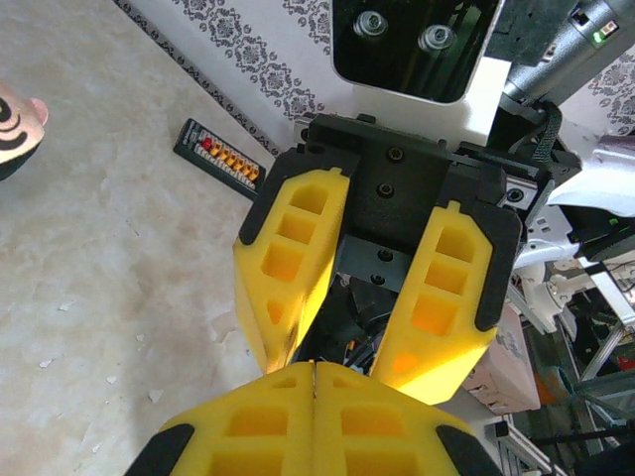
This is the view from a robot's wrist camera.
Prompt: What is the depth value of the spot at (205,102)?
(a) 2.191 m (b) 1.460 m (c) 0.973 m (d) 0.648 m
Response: (d) 0.648 m

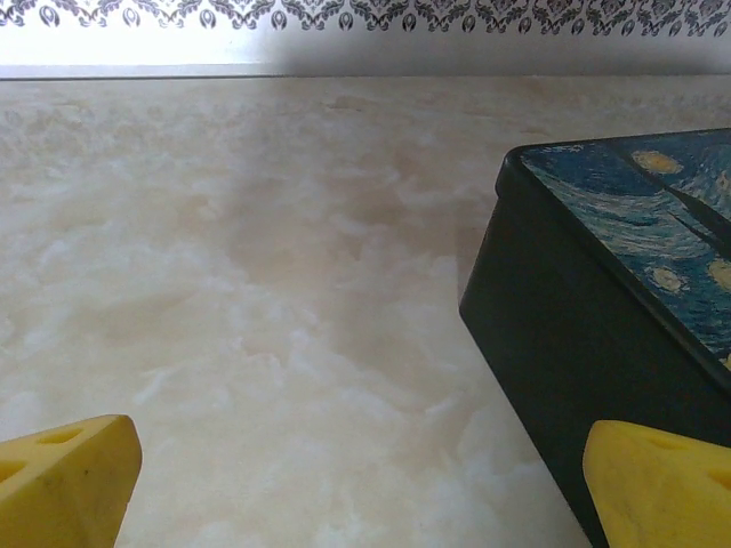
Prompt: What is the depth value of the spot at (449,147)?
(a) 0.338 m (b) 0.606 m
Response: (a) 0.338 m

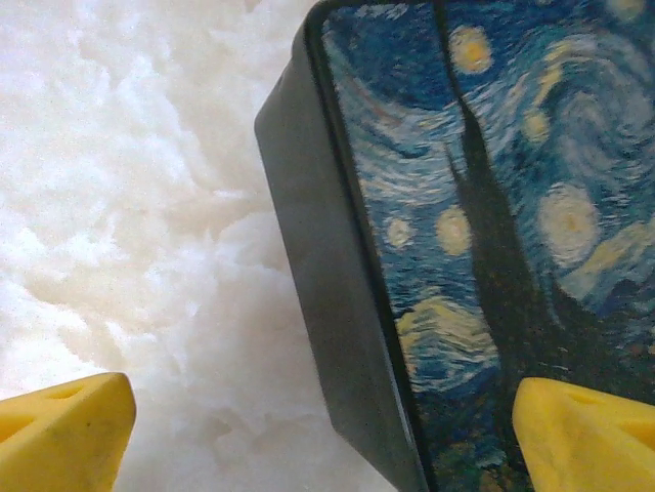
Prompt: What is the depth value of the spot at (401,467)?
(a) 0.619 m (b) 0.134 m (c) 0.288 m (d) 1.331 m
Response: (b) 0.134 m

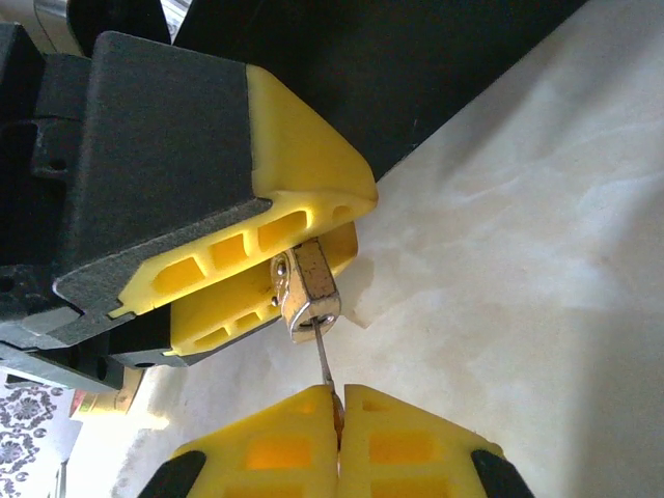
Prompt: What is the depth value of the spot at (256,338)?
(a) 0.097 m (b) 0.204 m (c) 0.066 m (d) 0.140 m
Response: (b) 0.204 m

